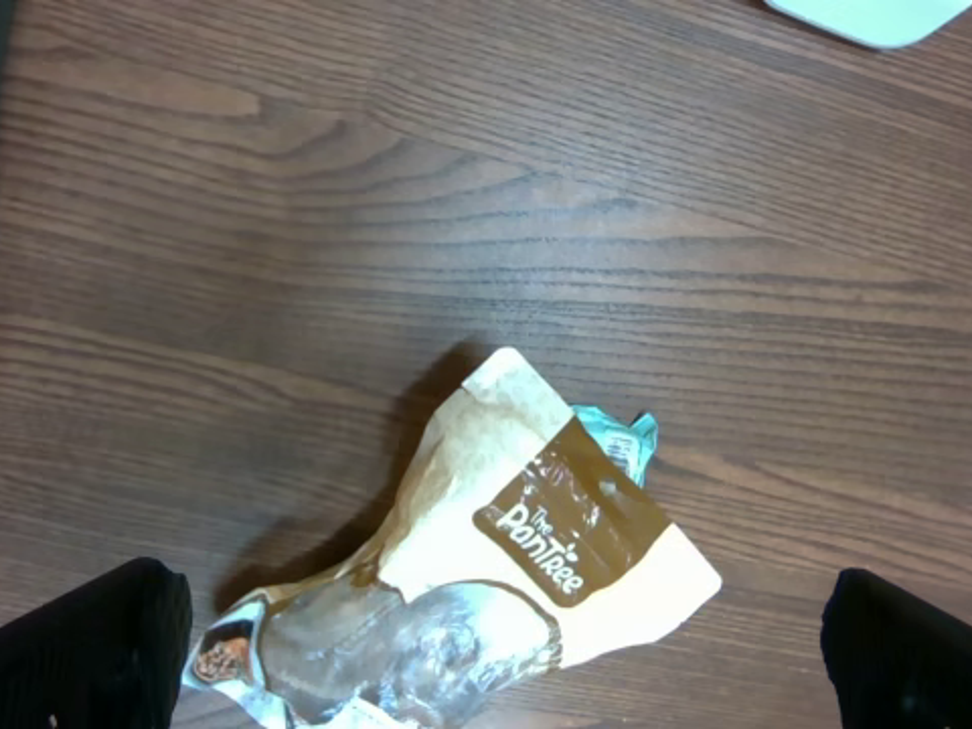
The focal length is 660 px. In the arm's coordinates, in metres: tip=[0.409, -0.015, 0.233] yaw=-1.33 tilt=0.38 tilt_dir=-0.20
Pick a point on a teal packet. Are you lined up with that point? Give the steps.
Teal packet: at (628, 442)
Going straight down, the gripper lands at: (417, 378)
Error right in the image ≈ 0.104 m
Error up in the image ≈ -0.032 m
Image right, in the arm's axes = (cos(yaw), sin(yaw)) = (cos(-1.33), sin(-1.33)) = (0.238, -0.971)
Image up, in the arm's axes = (-sin(yaw), cos(yaw)) = (0.971, 0.238)
Move = error right · image right + error up · image up = 0.104 · (0.238, -0.971) + (-0.032) · (0.971, 0.238) = (-0.006, -0.109) m
Goal = tip + move = (0.409, -0.015) + (-0.006, -0.109) = (0.403, -0.124) m
Length of the move = √((-0.006)² + (-0.109)²) = 0.109 m
Lined up (within 0.02 m)? 0.109 ≥ 0.02, so no
